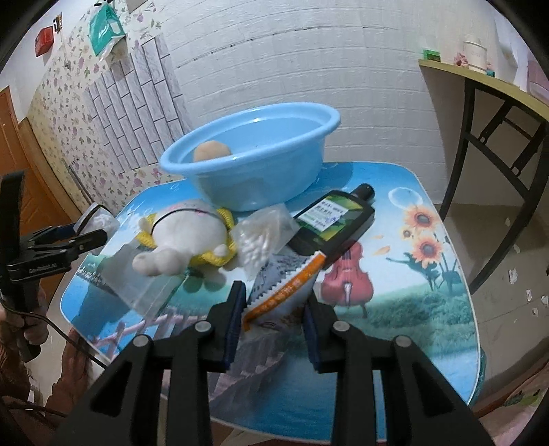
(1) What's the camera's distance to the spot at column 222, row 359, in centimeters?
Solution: 6.4
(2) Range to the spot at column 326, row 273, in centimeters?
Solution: 18.0
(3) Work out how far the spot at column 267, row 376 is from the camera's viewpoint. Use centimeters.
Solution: 12.4
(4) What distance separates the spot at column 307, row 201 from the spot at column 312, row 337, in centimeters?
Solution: 20.0
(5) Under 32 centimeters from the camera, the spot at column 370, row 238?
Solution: yes
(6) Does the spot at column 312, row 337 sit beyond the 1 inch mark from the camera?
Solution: yes
